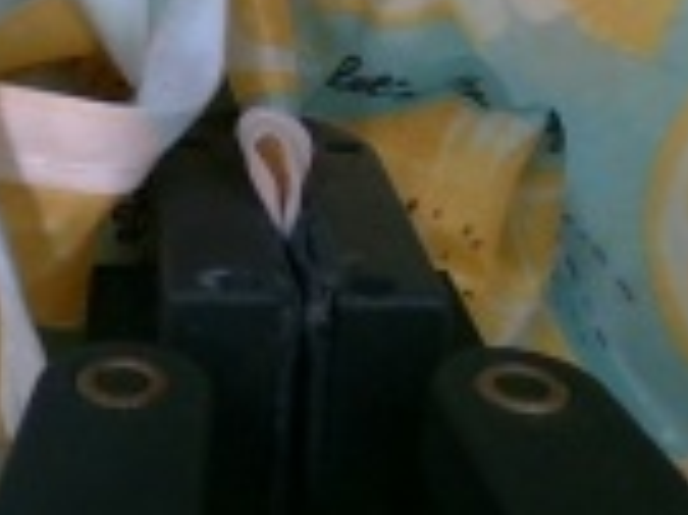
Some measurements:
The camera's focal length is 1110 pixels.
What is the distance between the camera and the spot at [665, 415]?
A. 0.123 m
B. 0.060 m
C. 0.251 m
A. 0.123 m

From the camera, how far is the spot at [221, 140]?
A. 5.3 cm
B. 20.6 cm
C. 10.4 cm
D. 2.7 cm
C. 10.4 cm

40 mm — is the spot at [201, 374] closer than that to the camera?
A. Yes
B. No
B. No

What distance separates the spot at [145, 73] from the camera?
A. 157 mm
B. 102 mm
B. 102 mm

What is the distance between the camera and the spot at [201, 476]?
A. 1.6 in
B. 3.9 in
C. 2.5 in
C. 2.5 in

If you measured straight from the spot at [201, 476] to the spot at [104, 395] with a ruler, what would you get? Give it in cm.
1.0 cm

